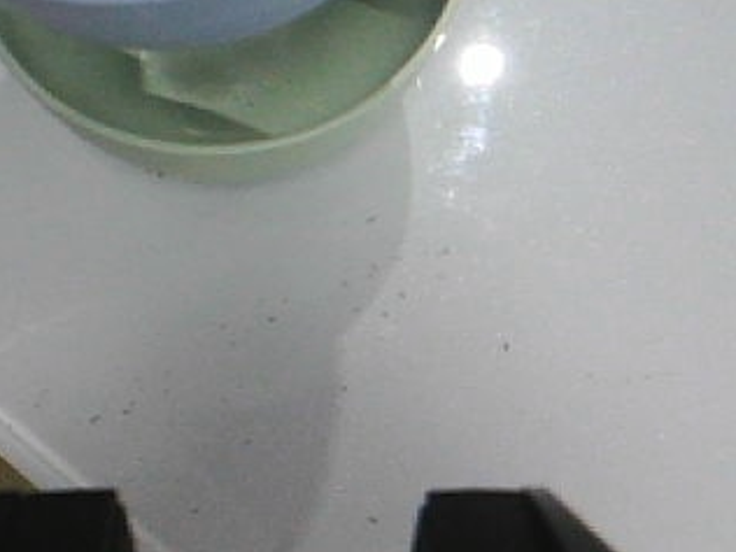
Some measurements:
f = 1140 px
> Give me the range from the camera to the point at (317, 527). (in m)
0.307 meters.
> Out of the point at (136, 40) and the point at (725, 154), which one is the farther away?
The point at (725, 154).
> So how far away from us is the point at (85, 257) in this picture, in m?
0.332 meters.
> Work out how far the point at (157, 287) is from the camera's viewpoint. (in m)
0.330 meters.
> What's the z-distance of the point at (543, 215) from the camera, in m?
0.346 meters.
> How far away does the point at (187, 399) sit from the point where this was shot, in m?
0.318 meters.
